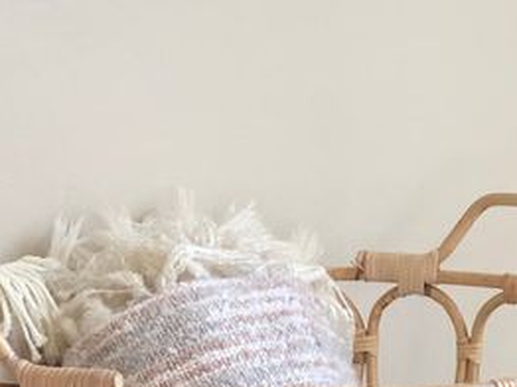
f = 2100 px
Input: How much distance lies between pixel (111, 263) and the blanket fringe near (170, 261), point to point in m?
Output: 0.05 m
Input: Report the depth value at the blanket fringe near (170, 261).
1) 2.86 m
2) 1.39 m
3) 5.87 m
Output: 2
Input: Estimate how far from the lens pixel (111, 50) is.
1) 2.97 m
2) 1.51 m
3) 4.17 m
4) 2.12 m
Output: 2
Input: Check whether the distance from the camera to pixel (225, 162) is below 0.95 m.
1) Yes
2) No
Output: 2
